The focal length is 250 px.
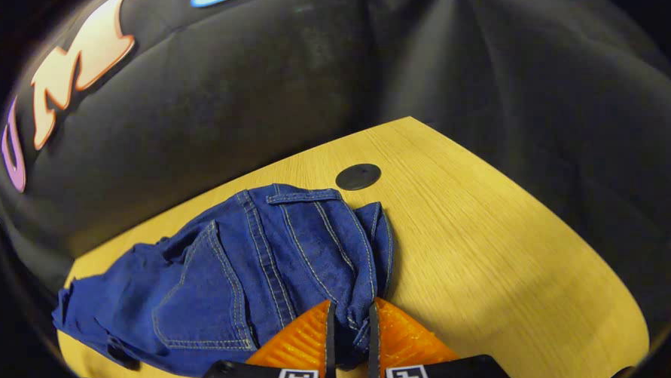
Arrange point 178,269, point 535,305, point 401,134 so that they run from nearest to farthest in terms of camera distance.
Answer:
point 535,305
point 178,269
point 401,134

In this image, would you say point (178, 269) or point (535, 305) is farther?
point (178, 269)

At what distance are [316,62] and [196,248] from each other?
0.343m

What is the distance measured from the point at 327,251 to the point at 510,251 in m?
0.136

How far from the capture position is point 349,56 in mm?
347

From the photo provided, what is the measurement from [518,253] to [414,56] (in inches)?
16.09

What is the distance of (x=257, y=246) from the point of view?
0.175 metres

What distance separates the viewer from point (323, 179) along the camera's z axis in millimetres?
305

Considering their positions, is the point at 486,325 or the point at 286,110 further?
the point at 286,110

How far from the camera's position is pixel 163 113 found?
30.4 centimetres

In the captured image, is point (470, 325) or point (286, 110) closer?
point (470, 325)

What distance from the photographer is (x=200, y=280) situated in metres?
0.173

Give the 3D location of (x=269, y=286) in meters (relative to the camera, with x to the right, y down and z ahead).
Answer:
(-0.047, 0.076, 0.151)

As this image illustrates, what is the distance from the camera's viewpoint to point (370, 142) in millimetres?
360

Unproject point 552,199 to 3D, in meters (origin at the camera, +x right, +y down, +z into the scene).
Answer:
(0.521, 0.020, 0.404)

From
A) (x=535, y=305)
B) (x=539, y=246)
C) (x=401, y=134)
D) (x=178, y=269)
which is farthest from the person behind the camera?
(x=401, y=134)

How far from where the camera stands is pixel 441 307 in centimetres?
12.5

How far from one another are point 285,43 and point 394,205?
32.1cm

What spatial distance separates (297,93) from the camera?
0.364 m

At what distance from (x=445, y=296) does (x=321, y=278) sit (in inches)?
3.26

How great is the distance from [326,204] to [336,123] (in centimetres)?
26.4

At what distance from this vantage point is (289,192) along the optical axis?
20.5 cm

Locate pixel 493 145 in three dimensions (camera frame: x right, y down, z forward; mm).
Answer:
(356, -117, 455)
